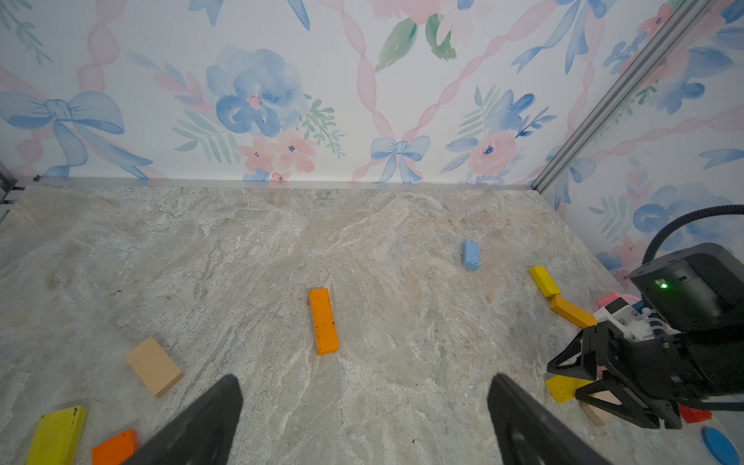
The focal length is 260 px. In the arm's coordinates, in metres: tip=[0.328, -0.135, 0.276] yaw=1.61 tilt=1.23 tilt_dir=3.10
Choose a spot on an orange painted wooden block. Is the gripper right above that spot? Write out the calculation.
Orange painted wooden block: pixel (326, 336)
Where the gripper would land: (312, 456)
Error right in the picture ≈ 0.001 m
Error up in the picture ≈ 0.117 m
Picture right, in the arm's axes = (cos(yaw), sin(yaw)) = (cos(1.61), sin(1.61)) = (-0.039, 0.999)
Picture up, in the arm's axes = (-sin(yaw), cos(yaw)) = (-0.999, -0.039)
Move = error right × picture right + error up × picture up = 0.001 × (-0.039, 0.999) + 0.117 × (-0.999, -0.039) = (-0.117, -0.004) m
Target = tip + move = (0.328, -0.135) + (-0.117, -0.004) = (0.211, -0.139) m
Distance to move = √((-0.117)² + (-0.004)²) = 0.117 m
Lined up (within 0.02 m)? 0.117 ≥ 0.02, so no
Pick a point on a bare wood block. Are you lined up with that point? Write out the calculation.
Bare wood block: pixel (148, 359)
Where the gripper would land: (312, 456)
Error right in the picture ≈ -0.193 m
Error up in the picture ≈ 0.075 m
Picture right, in the arm's axes = (cos(yaw), sin(yaw)) = (cos(1.61), sin(1.61)) = (-0.039, 0.999)
Picture up, in the arm's axes = (-sin(yaw), cos(yaw)) = (-0.999, -0.039)
Move = error right × picture right + error up × picture up = -0.193 × (-0.039, 0.999) + 0.075 × (-0.999, -0.039) = (-0.067, -0.196) m
Target = tip + move = (0.328, -0.135) + (-0.067, -0.196) = (0.261, -0.331) m
Distance to move = √((-0.067)² + (-0.196)²) = 0.207 m
Lined up (within 0.02 m)? 0.207 ≥ 0.02, so no
